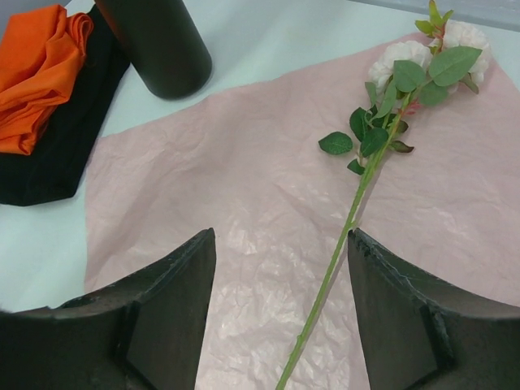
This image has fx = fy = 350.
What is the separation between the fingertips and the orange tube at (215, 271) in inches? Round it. no orange tube in view
Point to the vase, then give the depth in inches. (157, 45), 16 inches
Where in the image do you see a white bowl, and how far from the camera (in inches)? white bowl not found
